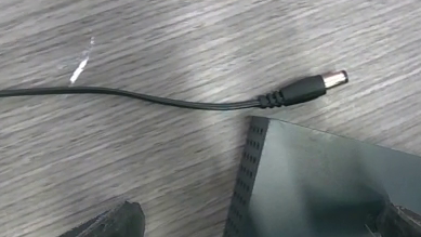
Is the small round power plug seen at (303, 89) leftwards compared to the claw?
No.

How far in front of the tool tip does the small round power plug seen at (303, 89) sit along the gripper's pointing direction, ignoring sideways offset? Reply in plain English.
Along the gripper's pointing direction, the small round power plug seen at (303, 89) lies ahead of the fingertips by 38 mm.

